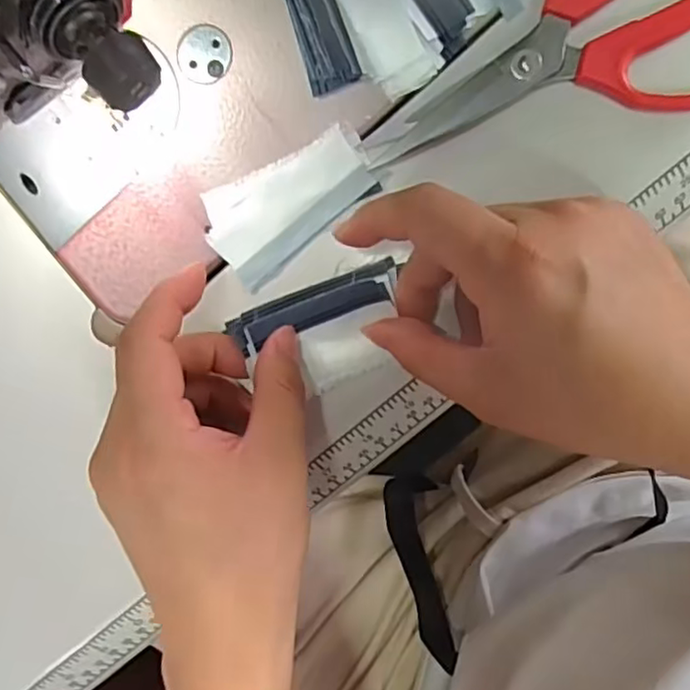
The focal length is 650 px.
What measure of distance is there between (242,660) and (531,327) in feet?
0.51

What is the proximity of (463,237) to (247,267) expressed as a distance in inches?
4.56

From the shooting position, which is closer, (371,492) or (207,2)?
(207,2)

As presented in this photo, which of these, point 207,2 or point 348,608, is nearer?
point 207,2

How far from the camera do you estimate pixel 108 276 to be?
304mm

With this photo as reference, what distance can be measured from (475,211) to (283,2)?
13.8cm

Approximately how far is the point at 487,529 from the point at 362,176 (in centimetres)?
26.1

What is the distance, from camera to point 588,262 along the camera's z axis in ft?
0.68

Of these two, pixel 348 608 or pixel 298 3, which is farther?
pixel 348 608

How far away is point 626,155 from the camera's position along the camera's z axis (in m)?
0.27

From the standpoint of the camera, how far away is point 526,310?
0.21 metres

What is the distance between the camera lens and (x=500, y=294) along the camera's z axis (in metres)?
0.21

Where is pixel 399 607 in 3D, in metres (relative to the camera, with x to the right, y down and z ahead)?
(0.039, 0.186, 0.458)

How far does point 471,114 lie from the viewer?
0.27 meters

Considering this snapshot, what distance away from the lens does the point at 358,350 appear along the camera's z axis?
28.4 centimetres

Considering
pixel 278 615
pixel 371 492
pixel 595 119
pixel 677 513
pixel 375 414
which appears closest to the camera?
pixel 278 615

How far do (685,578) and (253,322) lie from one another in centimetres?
22.9

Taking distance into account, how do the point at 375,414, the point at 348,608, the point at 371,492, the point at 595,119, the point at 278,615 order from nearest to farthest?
the point at 278,615, the point at 595,119, the point at 375,414, the point at 348,608, the point at 371,492

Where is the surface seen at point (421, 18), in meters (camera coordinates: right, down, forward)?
(0.031, -0.132, 0.262)

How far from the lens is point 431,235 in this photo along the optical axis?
0.715 feet

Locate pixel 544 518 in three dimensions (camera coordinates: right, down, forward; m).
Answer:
(0.128, 0.111, 0.415)

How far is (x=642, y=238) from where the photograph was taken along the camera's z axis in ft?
0.73

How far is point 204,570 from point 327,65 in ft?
0.68
